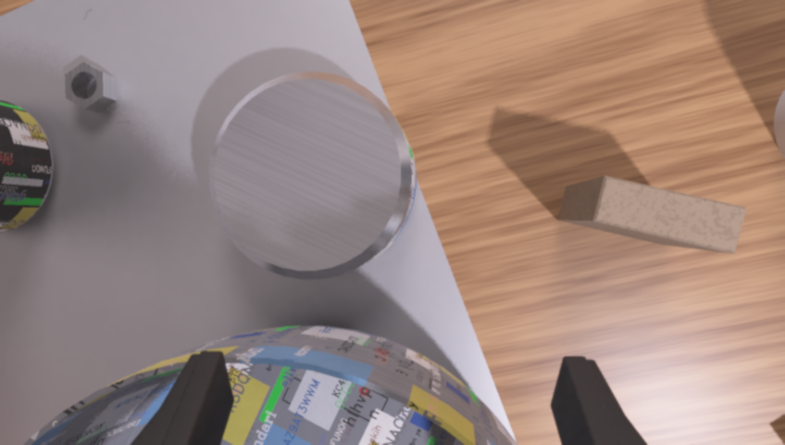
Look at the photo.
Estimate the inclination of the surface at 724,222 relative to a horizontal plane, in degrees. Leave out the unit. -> 0
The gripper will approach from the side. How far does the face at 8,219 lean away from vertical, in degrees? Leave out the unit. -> 0
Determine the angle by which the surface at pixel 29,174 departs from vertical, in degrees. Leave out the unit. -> 0
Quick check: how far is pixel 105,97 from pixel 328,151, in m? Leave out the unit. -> 0.12
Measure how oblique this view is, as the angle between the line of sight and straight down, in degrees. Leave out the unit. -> 6
